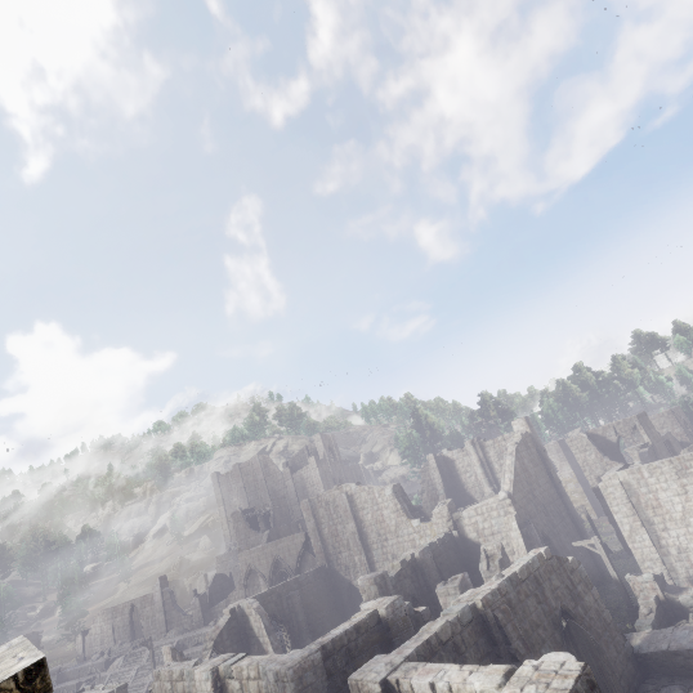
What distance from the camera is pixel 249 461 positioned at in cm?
7000

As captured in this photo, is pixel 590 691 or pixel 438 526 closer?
pixel 590 691

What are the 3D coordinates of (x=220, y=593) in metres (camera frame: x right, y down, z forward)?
(-15.36, 30.39, 49.00)

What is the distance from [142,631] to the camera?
4810cm

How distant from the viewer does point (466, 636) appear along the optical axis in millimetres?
12708

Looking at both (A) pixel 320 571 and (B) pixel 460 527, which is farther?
(A) pixel 320 571

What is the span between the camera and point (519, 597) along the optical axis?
1512cm

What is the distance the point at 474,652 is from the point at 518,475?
20346 mm

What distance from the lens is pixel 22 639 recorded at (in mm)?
1972

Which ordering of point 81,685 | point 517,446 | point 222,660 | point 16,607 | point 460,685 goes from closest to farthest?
point 460,685 < point 222,660 < point 517,446 < point 81,685 < point 16,607

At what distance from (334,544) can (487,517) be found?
15.6 m

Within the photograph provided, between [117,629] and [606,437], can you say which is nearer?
[606,437]

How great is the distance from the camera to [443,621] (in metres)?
12.5

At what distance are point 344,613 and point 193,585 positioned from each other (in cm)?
5285

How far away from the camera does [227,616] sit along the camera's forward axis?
30.3m

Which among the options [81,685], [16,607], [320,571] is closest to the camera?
[320,571]

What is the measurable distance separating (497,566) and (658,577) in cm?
814

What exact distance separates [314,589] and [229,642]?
893cm

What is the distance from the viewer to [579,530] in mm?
33451

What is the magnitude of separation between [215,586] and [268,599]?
20.6m

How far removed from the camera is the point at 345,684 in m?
13.6

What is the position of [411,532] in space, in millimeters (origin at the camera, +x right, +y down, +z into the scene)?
(5103, 15107, 32896)

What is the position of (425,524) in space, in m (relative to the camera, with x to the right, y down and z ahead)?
(6.08, 14.13, 32.14)
